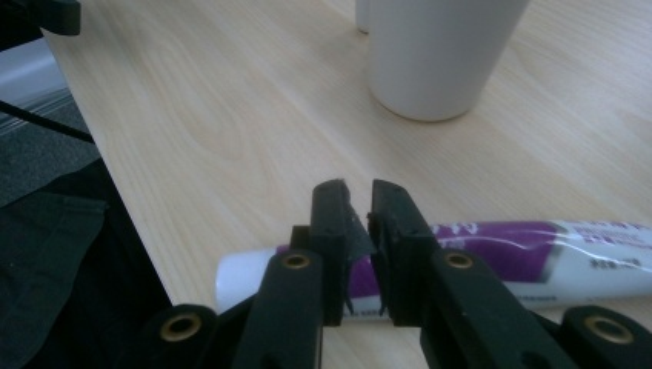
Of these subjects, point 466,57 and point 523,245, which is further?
point 466,57

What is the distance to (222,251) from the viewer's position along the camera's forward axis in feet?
0.53

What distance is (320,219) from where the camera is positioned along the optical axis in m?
0.08

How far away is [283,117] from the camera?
8.02 inches

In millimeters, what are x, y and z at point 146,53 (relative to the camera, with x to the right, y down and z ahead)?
(-130, -95, 241)

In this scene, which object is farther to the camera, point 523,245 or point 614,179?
point 614,179

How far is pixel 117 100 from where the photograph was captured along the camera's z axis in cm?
21.8

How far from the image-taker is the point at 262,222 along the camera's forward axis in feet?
0.56

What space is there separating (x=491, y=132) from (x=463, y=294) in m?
0.15

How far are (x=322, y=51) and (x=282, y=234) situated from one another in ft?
0.45

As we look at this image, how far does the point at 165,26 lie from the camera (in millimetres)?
256

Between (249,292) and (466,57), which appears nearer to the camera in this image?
(249,292)

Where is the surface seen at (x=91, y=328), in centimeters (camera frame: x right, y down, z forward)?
(-16.9, 10.4, 23.9)

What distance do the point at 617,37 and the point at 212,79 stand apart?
0.28 metres

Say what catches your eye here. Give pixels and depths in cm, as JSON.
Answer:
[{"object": "tube", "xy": [540, 262], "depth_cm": 12.5}]

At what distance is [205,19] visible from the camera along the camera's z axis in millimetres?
259

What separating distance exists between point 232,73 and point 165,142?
6.6 centimetres

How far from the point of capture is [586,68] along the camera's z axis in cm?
21.3
